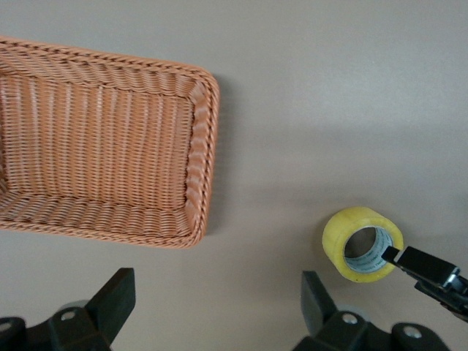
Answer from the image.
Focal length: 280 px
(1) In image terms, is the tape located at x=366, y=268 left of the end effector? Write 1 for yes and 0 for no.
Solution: 0
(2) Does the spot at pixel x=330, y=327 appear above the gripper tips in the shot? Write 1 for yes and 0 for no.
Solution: 0.
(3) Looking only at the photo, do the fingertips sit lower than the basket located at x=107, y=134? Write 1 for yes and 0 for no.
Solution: 1.
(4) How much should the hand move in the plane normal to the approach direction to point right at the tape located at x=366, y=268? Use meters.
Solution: It's 0.218 meters right and 0.107 meters down in the gripper's frame.
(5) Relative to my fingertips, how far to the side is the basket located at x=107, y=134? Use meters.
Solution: Just about 0.181 meters left.
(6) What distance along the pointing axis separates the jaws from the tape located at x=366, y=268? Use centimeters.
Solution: Looks like 27.9 centimeters.
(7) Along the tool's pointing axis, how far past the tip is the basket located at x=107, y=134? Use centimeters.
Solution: 26.4 centimeters from the fingertips.
